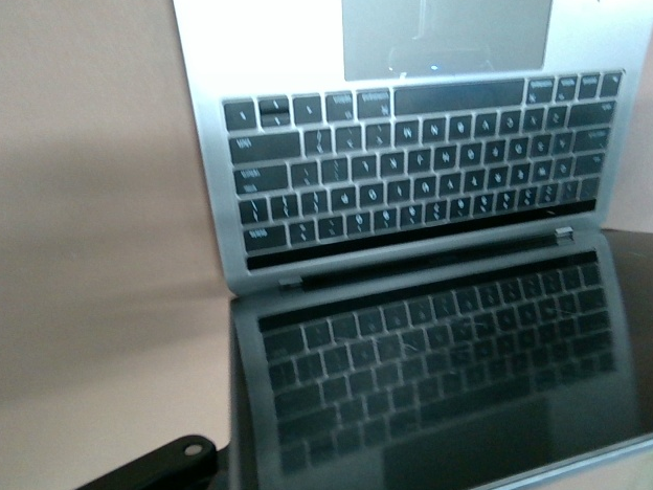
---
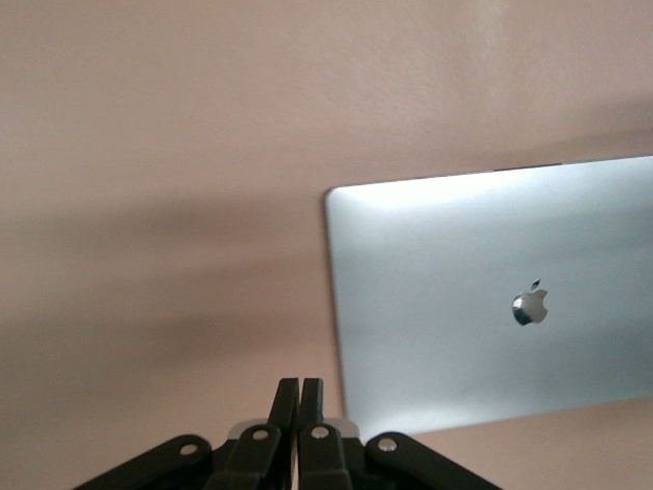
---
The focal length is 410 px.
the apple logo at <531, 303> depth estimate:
32.4 cm
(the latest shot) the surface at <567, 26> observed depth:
28.2 cm
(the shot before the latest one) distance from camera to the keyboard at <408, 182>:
26.7 cm
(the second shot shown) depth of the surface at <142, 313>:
29.9 cm
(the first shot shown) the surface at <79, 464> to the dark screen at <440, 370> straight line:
27.2 cm
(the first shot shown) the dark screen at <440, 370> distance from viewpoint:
18.4 cm
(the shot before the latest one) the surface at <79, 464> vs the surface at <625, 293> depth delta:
5.4 cm
